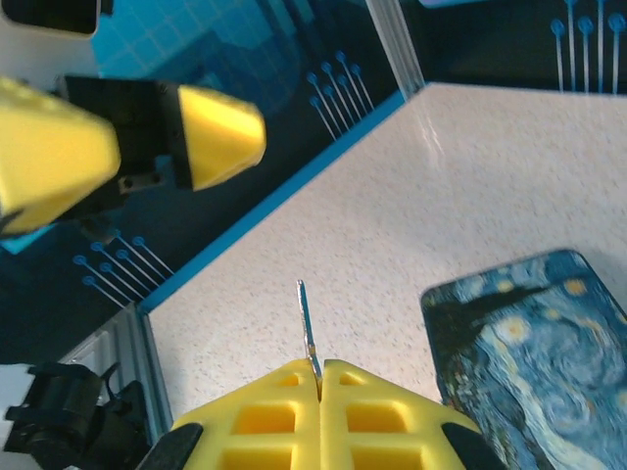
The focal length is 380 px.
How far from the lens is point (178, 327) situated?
602mm

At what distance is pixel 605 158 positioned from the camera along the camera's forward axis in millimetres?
440

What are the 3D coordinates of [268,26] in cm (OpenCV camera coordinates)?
(-8.1, -37.5, 67.2)

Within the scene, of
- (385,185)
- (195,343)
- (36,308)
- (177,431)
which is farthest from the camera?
(36,308)

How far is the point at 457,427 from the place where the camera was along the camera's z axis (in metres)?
0.061

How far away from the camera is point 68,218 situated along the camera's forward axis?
0.183 m

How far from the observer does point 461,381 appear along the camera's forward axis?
26.9cm

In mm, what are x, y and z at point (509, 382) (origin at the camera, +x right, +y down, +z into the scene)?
(130, 96, 254)

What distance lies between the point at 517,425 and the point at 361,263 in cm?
29.4

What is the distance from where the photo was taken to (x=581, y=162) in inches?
17.81

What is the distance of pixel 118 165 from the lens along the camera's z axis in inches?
4.99

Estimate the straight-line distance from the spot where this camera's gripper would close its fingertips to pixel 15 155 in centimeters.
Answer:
11.2

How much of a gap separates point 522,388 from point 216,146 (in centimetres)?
24.4

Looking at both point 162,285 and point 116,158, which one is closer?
point 116,158

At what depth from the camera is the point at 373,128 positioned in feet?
2.539

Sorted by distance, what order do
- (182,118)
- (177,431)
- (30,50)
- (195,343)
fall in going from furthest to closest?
(195,343), (182,118), (30,50), (177,431)

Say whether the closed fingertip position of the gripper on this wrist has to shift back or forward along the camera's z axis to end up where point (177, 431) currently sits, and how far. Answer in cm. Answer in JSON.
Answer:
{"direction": "back", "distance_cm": 3.1}

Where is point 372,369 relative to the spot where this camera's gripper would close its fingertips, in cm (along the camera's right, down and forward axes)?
(5.8, 10.0, 30.0)

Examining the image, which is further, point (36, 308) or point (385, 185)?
point (36, 308)

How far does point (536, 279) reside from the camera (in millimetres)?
295

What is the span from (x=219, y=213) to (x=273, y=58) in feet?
1.013

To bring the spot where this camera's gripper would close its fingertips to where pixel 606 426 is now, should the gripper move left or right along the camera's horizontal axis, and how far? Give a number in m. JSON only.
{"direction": "right", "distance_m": 0.163}

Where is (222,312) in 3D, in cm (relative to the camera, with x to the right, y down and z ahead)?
(-13.8, 11.1, 57.6)

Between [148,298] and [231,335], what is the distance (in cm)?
29.4

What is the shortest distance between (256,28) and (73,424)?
636mm

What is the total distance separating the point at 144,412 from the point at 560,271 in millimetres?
502

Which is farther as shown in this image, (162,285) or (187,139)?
(162,285)
